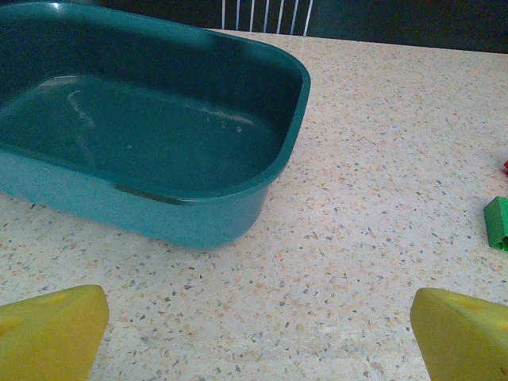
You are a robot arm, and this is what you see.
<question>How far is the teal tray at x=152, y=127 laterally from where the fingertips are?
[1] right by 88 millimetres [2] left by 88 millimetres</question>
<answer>[2]</answer>
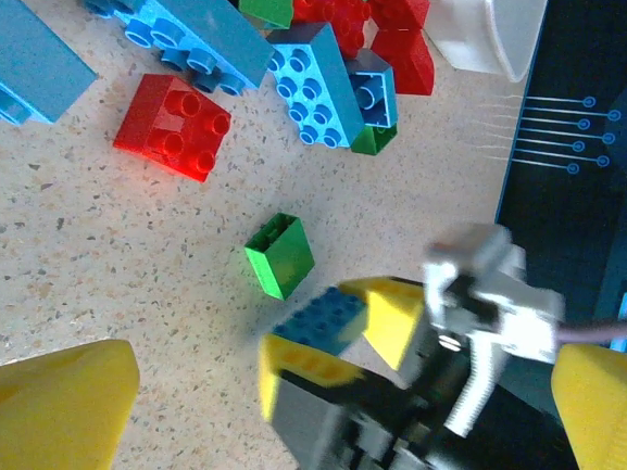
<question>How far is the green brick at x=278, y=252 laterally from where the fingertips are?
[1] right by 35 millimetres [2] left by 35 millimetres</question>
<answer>[2]</answer>
